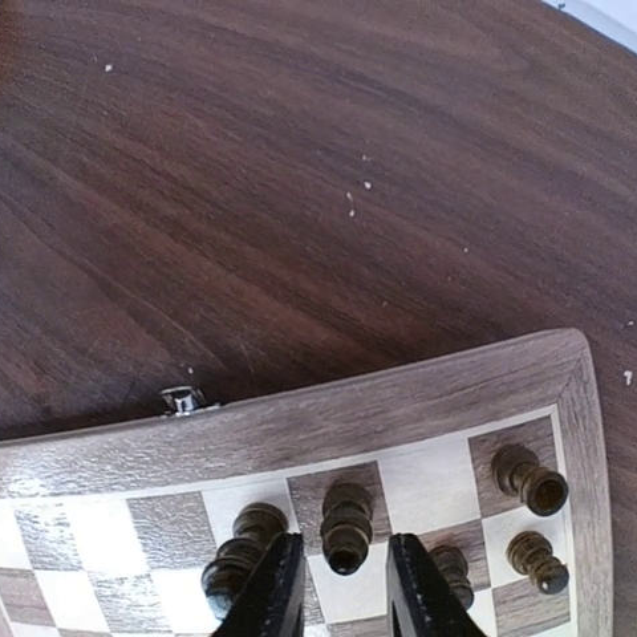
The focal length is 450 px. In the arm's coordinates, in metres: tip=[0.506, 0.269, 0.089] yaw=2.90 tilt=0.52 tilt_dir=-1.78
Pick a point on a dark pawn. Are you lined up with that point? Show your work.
Dark pawn: pixel (522, 478)
Spot straight below the gripper: (346, 537)
Offset right in the image ≈ 0.052 m
Offset up in the image ≈ 0.008 m
Image right, in the arm's axes = (cos(yaw), sin(yaw)) = (cos(2.90), sin(2.90)) = (-0.971, 0.239)
Image up, in the arm's axes = (-sin(yaw), cos(yaw)) = (-0.239, -0.971)
Move = offset right · image right + offset up · image up = 0.052 · (-0.971, 0.239) + 0.008 · (-0.239, -0.971) = (-0.052, 0.005) m
Goal = tip + move = (0.506, 0.269) + (-0.052, 0.005) = (0.454, 0.274) m
Distance to move = √((-0.052)² + 0.005²) = 0.052 m
Lined up (within 0.02 m)? 0.052 ≥ 0.02, so no
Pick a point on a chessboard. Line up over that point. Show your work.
Chessboard: pixel (88, 531)
Spot straight below the gripper: (346, 537)
Offset right in the image ≈ -0.101 m
Offset up in the image ≈ -0.022 m
Image right, in the arm's axes = (cos(yaw), sin(yaw)) = (cos(2.90), sin(2.90)) = (-0.971, 0.239)
Image up, in the arm's axes = (-sin(yaw), cos(yaw)) = (-0.239, -0.971)
Move = offset right · image right + offset up · image up = -0.101 · (-0.971, 0.239) + (-0.022) · (-0.239, -0.971) = (0.103, -0.003) m
Goal = tip + move = (0.506, 0.269) + (0.103, -0.003) = (0.609, 0.266) m
Distance to move = √(0.103² + (-0.003)²) = 0.103 m
Lined up already (within 0.02 m)? 0.103 ≥ 0.02, so no
